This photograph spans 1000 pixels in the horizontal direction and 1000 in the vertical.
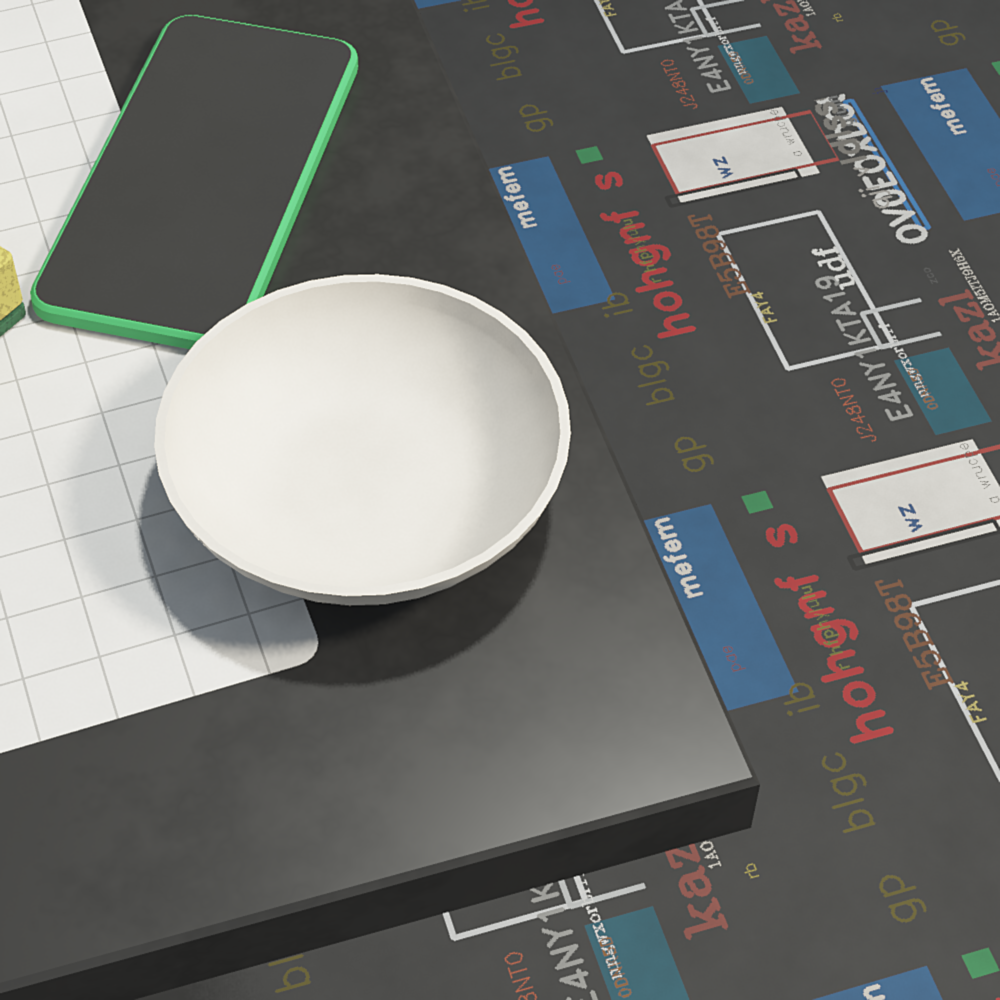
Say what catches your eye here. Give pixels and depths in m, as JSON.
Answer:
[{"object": "bowl", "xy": [362, 438], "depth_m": 0.688}]

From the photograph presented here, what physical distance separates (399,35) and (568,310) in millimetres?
923

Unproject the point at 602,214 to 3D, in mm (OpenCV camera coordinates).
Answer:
(86, -240, 1799)

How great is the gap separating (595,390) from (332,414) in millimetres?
997

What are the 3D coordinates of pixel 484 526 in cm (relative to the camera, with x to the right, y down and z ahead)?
(-0.5, 0.8, 66.2)

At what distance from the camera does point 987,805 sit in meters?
1.46

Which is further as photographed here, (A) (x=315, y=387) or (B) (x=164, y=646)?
(A) (x=315, y=387)

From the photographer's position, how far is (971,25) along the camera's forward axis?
6.401 feet

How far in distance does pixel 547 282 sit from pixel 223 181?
1.01 m

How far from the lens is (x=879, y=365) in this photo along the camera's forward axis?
5.577 feet

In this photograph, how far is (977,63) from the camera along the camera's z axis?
6.298 feet

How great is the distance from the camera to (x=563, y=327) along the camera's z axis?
1.72 m

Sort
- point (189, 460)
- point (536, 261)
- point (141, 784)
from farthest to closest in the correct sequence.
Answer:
point (536, 261)
point (189, 460)
point (141, 784)

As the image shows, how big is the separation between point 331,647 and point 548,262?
3.771ft

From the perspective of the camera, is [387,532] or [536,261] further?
[536,261]

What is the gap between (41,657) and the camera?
0.64 meters

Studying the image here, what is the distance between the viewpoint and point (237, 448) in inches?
26.79

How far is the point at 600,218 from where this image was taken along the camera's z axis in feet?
5.89
